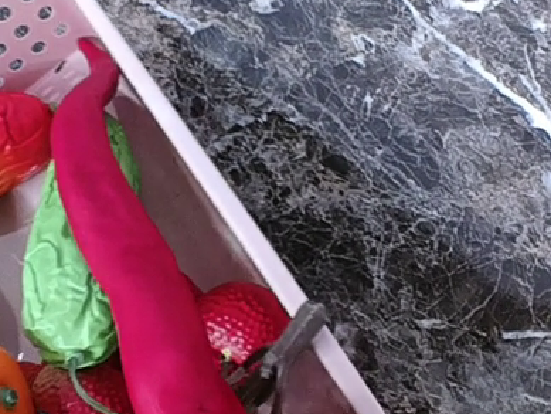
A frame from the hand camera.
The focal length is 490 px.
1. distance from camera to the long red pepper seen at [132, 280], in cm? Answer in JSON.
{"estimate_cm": 11.3}
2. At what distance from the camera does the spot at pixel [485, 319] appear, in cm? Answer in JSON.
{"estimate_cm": 19.2}
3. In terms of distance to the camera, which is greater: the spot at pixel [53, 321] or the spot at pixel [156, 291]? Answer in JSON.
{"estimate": "spot at pixel [53, 321]"}
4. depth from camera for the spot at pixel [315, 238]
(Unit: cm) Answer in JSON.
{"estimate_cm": 20.6}
